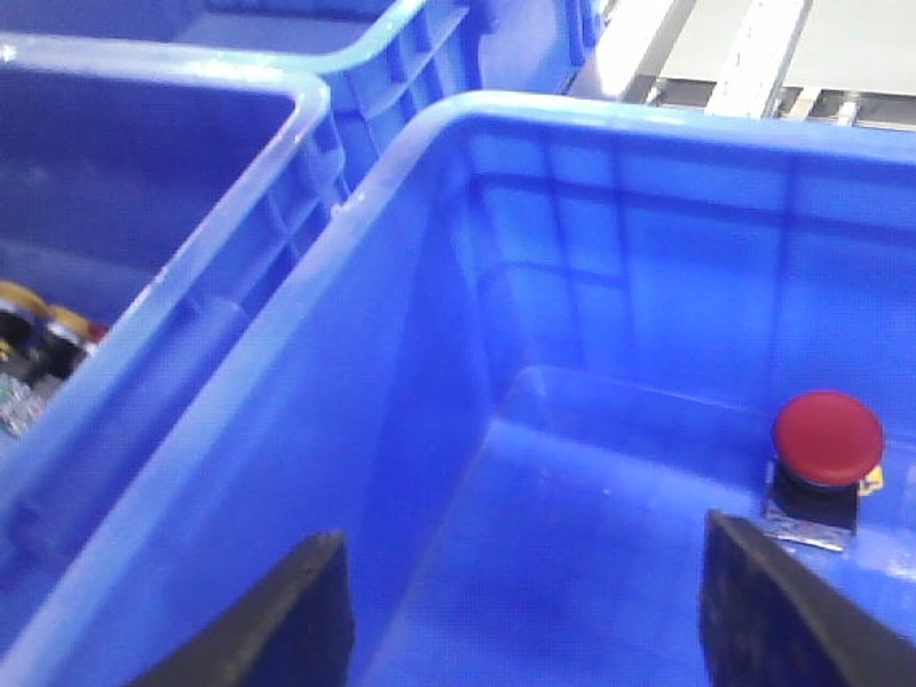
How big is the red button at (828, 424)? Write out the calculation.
Real size ≈ 3.6 cm
Opposite edges: (828, 390), (828, 485)
Size in the image = 485 - 390 = 95 px
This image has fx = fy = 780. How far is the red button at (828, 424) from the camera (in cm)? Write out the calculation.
Distance from the camera = focal length × real size / size in the image = 780 × 3.6 / 95 = 29.6 cm
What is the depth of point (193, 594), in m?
0.220
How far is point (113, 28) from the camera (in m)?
0.642
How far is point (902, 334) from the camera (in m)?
0.293
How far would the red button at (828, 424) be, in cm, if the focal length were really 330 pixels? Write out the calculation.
Distance from the camera = focal length × real size / size in the image = 330 × 3.6 / 95 = 12.5 cm
